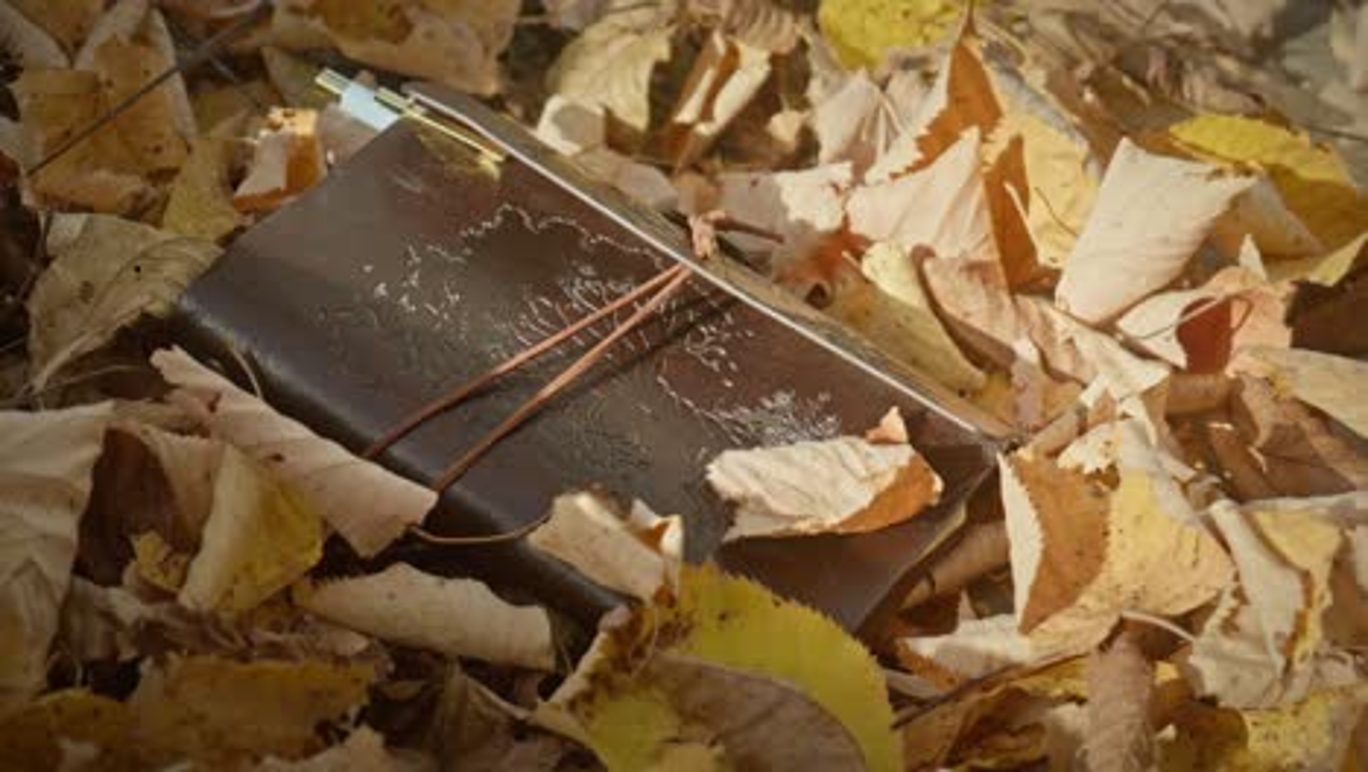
What's the real length of the brown leather cover, longest dimension, in millimeters? Use a full sentence. Judging from the image, the brown leather cover is about 207 mm long.
How far should the jaws open to grab the brown leather cover, in millimeters? Use a full sentence. The physical width of the brown leather cover comes out to 100 mm.
Which sits further from the lens, the brown leather cover or the yellow leaf at (241, 706)? Use a full sentence. Given the yellow leaf at (241, 706) and the brown leather cover, the farther one from the lens is the brown leather cover.
Along the viewing direction, how far away is the fallen leaf at (302, 457), in millimeters? Use a full sentence. The distance from the camera to the fallen leaf at (302, 457) comes out to 630 mm.
